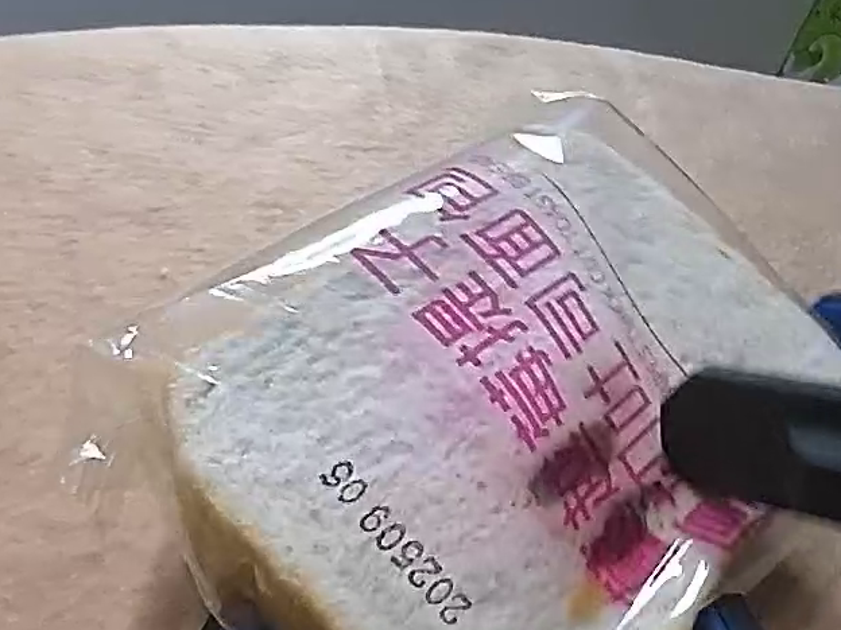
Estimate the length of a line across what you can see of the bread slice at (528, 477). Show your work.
Actual size ~ 7.8 cm
Endpoints: (251, 273), (701, 604)
Apparent size = sqrt((701 - 251)**2 + (604 - 273)**2) = 559 px
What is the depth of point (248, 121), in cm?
20.7
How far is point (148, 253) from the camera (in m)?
0.169
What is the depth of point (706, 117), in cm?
27.8
